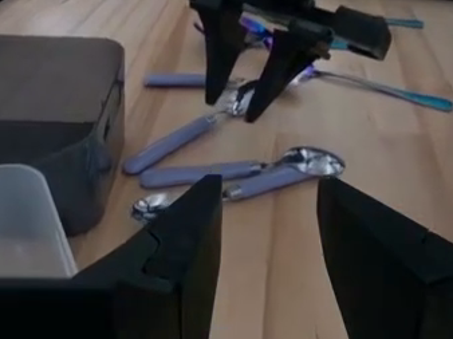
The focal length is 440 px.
how far sideways is the handles at column 188, row 136 from the tool tip
A rough figure will do.
Answer:
2 inches to the left.
